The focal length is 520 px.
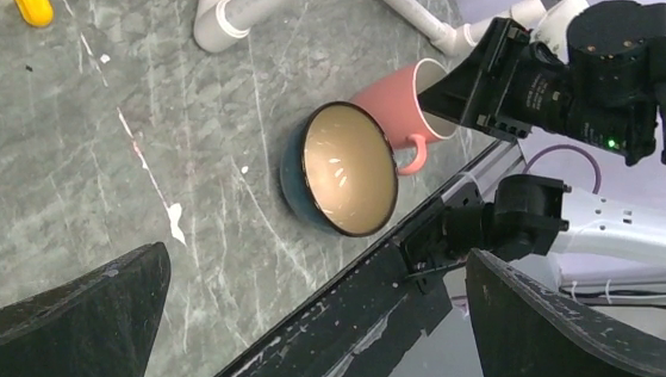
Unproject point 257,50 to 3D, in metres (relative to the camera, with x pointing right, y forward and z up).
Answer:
(-0.072, 0.496, 0.132)

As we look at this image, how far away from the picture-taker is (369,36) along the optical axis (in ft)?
2.066

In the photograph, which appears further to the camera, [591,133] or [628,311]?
[628,311]

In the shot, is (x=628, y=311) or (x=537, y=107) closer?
(x=537, y=107)

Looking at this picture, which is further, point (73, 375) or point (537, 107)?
point (537, 107)

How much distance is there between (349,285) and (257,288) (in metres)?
0.113

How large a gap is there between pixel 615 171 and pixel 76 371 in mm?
847

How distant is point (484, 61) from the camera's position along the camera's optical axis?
18.21 inches

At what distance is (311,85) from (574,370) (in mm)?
485

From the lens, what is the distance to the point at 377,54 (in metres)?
0.631

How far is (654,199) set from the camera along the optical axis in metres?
0.767

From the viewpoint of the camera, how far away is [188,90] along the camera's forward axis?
0.433 meters

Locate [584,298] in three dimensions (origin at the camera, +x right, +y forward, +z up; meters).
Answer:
(0.425, 0.857, -0.186)

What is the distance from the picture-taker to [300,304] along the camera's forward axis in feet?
1.579

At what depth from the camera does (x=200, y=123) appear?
43.6 cm

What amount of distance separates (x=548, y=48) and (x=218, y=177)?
1.024ft

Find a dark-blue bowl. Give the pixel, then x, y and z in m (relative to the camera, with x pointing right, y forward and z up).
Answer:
(344, 165), at (0.012, 0.520, 0.023)

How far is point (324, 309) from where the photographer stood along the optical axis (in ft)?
1.620
